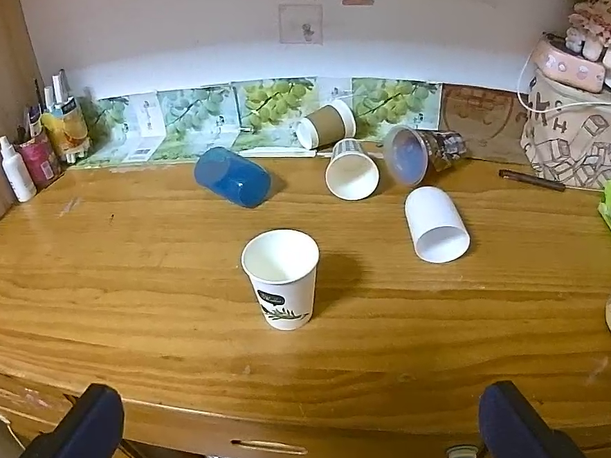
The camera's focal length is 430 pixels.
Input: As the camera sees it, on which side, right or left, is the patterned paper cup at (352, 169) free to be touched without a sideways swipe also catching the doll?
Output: Left.
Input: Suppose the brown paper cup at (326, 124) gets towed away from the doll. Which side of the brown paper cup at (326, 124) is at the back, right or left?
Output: Right.
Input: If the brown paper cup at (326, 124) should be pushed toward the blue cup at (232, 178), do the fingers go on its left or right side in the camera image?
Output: Right.
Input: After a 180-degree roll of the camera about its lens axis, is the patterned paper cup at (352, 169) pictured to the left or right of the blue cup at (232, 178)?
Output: Left.
